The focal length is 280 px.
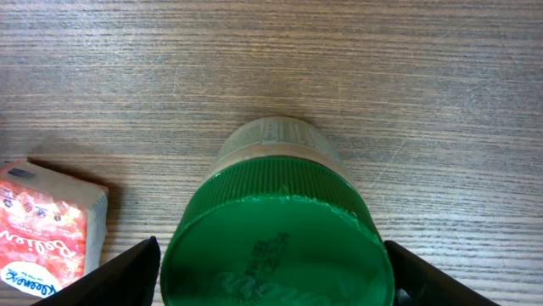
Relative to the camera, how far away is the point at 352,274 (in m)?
0.074

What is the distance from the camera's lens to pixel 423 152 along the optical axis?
14.8 cm

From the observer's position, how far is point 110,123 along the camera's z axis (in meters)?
0.149

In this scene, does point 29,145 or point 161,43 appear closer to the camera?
point 161,43

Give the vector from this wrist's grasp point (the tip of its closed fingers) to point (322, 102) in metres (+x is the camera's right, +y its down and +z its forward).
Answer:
(0.028, -0.060, 0.046)

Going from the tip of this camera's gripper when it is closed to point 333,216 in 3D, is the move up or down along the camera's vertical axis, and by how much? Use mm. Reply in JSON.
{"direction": "up", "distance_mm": 19}

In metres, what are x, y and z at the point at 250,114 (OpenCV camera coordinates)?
(-0.009, -0.020, 0.144)

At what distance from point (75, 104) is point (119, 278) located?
0.379 ft

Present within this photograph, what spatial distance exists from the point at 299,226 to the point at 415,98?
0.106 meters

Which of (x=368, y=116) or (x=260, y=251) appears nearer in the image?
(x=260, y=251)

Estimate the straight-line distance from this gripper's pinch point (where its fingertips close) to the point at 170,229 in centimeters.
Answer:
9.8

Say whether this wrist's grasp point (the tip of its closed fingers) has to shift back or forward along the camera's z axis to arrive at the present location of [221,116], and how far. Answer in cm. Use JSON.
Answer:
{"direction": "forward", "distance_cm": 5.0}

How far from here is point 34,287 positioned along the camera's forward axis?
0.158 m

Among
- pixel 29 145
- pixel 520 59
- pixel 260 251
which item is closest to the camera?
pixel 260 251

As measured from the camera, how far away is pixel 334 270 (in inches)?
2.90

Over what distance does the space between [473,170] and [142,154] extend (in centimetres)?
18.4

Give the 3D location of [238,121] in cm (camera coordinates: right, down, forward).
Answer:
(-1.6, -1.6, 14.6)

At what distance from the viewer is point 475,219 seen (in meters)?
0.161

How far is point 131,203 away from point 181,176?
3.8 cm

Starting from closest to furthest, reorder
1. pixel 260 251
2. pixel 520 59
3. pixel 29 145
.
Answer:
pixel 260 251 → pixel 520 59 → pixel 29 145

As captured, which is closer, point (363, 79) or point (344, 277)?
point (344, 277)

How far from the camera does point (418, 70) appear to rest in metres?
0.134

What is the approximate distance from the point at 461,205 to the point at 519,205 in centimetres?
3.3

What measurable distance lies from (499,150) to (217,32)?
159 mm

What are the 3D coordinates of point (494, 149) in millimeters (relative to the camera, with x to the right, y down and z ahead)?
(121, -2, 146)

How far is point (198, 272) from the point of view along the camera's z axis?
0.242 ft

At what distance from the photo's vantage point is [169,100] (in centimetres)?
14.3
